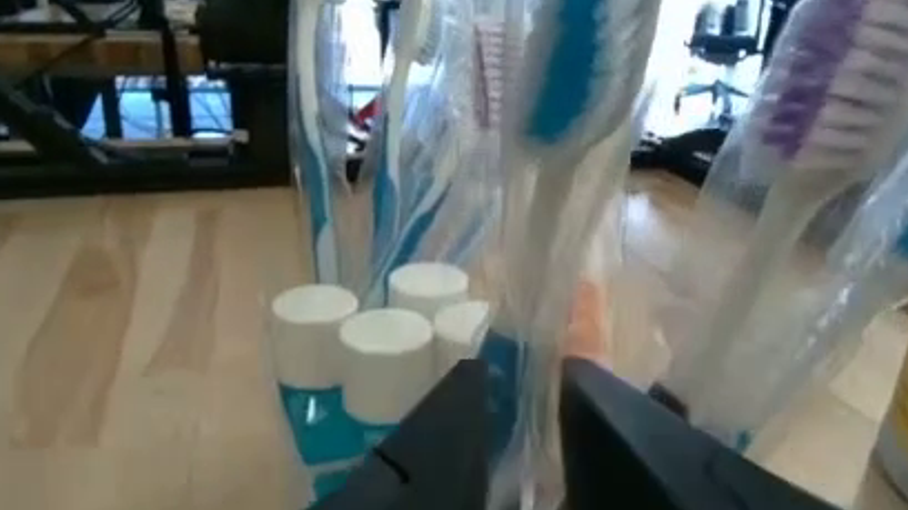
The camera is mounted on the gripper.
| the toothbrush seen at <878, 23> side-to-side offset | right by 4 centimeters |
